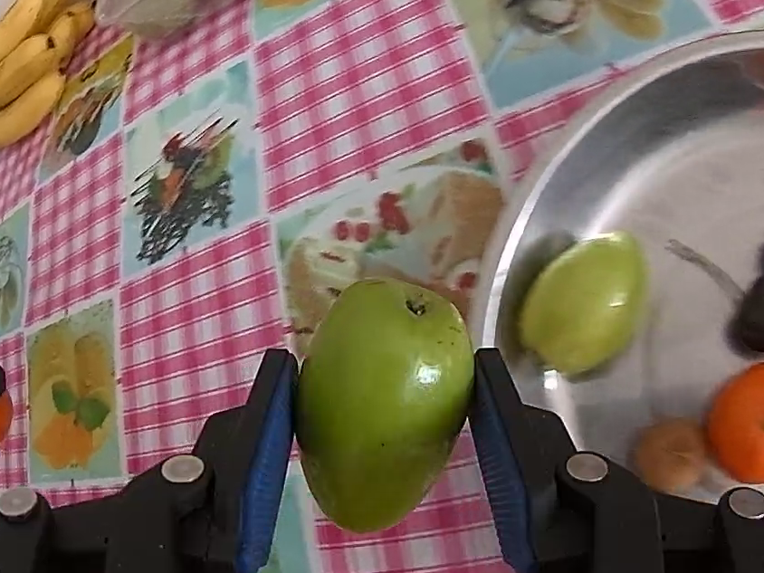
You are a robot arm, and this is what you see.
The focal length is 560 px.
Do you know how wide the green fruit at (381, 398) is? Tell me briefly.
The physical width of the green fruit at (381, 398) comes out to 3.4 centimetres.
